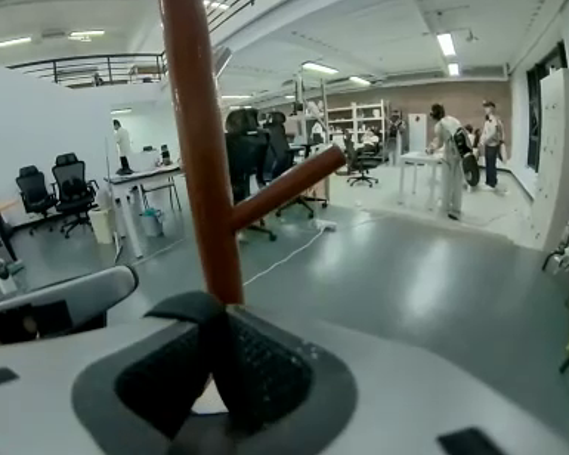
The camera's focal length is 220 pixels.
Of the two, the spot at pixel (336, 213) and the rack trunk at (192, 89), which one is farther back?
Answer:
The more distant is the spot at pixel (336, 213).
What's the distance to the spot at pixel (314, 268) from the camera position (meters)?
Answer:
Close to 1.745 m.
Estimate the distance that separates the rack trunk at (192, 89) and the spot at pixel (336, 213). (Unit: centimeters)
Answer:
Roughly 273.8 cm in a straight line.
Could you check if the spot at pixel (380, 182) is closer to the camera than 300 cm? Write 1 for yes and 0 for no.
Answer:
0
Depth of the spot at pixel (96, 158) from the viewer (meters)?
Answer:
Its depth is about 3.031 m.
